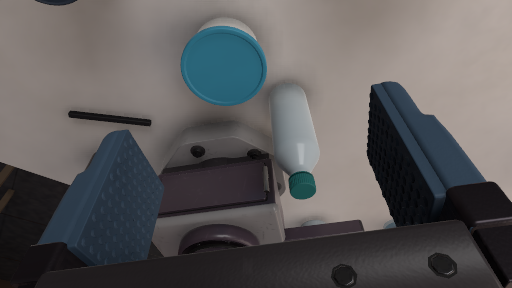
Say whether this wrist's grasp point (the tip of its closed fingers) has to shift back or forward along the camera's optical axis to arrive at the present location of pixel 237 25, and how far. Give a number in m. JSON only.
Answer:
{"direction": "forward", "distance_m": 0.275}

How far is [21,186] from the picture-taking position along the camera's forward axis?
1711 mm

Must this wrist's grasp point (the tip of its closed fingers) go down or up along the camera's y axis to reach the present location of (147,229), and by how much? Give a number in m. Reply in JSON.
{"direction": "down", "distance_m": 0.036}

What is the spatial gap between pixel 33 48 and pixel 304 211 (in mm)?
607

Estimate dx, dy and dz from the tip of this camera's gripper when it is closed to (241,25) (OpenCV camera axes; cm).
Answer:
(-1.8, -15.9, 28.4)

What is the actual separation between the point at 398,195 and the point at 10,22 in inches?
21.06

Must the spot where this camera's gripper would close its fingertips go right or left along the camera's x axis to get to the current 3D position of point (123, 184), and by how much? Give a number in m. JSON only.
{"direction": "left", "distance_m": 0.048}

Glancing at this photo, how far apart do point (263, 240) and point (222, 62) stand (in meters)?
0.280

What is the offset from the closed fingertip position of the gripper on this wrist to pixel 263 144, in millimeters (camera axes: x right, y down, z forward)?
(14, 1, 415)

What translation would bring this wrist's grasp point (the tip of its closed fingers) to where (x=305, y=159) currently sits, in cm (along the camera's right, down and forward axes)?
(6.3, 2.0, 25.8)

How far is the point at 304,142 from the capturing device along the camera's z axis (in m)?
0.395

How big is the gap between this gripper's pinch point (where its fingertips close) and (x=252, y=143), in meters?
0.397

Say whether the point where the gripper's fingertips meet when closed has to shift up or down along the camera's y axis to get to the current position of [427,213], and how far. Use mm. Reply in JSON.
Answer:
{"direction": "down", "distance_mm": 19}

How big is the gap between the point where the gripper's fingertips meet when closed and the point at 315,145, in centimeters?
28.3

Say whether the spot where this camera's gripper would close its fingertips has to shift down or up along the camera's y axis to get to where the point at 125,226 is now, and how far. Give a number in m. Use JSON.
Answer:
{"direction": "down", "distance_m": 0.030}

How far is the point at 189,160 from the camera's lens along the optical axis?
1.802ft

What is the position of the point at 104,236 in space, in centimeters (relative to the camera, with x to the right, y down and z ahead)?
(-4.8, 2.9, 9.8)

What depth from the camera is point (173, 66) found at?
475 millimetres

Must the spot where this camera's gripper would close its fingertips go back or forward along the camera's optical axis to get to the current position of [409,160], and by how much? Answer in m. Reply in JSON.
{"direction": "back", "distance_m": 0.044}

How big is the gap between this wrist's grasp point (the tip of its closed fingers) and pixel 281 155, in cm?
27.2
